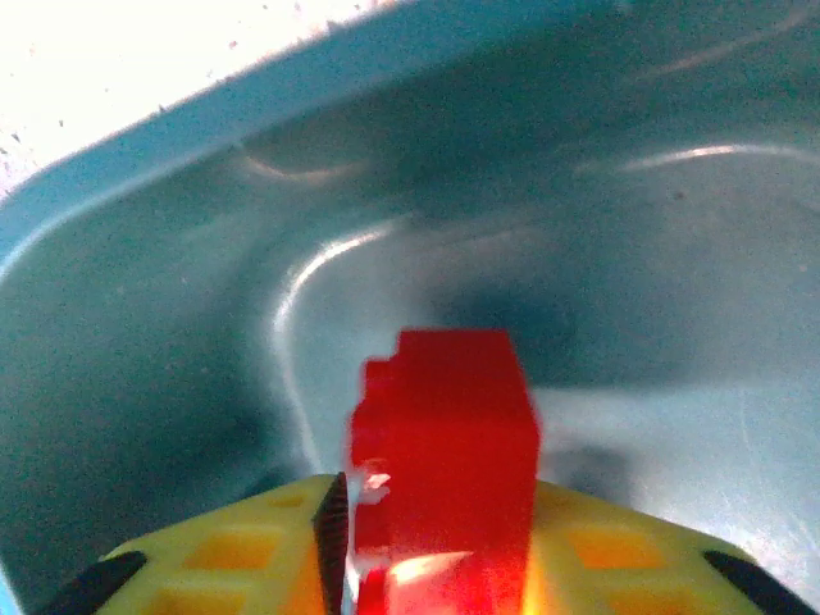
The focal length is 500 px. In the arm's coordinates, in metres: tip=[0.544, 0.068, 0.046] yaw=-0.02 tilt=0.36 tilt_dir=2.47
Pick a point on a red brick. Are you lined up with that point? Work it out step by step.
Red brick: pixel (442, 423)
Where the gripper would land: (419, 498)
Gap right in the picture ~ 0.009 m
Gap up in the picture ~ 0.026 m
Picture right, in the arm's axes = (cos(yaw), sin(yaw)) = (cos(-0.02), sin(-0.02)) = (1.000, -0.020)
Picture up, in the arm's axes = (-sin(yaw), cos(yaw)) = (0.020, 1.000)
Move = gap right * picture right + gap up * picture up = 0.009 * (1.000, -0.020) + 0.026 * (0.020, 1.000) = (0.010, 0.026) m
Target = tip + move = (0.544, 0.068) + (0.010, 0.026) = (0.554, 0.094) m
Length of the move = sqrt(0.010**2 + 0.026**2) = 0.028 m
Lined up (within 0.02 m)? 0.028 >= 0.02, so no
